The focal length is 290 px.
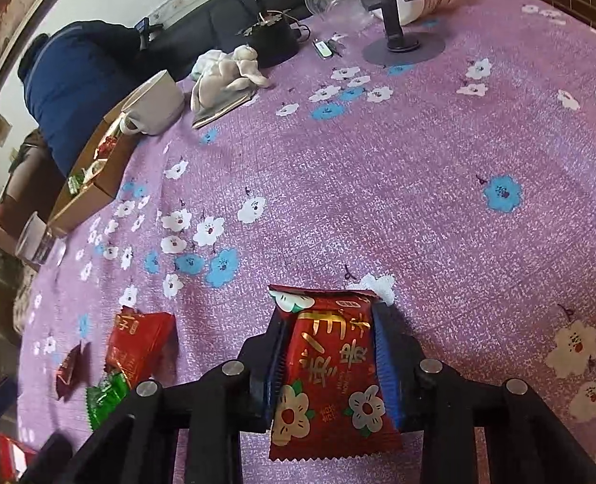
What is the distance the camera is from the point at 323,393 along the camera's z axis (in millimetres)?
85

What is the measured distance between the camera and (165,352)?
15.8 centimetres

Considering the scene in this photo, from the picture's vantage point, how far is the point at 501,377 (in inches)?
3.31

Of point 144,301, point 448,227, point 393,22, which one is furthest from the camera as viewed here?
point 393,22

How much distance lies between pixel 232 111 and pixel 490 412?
1.035 feet

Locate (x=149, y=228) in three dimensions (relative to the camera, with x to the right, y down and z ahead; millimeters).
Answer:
(-128, -11, 231)

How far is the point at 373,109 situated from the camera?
0.622ft

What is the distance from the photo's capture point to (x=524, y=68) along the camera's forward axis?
5.66 inches

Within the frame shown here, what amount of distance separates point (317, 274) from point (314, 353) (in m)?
0.058

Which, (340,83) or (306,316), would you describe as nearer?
(306,316)

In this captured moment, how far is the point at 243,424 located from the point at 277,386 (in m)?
0.017

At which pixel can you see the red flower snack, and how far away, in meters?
(331, 376), 0.088 meters

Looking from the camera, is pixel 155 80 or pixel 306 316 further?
pixel 155 80

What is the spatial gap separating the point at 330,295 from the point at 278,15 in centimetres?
33.6

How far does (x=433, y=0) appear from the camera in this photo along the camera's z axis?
0.207 meters

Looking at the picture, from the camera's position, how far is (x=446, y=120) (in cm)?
15.6

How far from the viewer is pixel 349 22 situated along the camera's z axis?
0.290 m

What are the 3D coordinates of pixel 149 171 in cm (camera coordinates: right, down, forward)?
(-17.7, -8.1, 30.7)
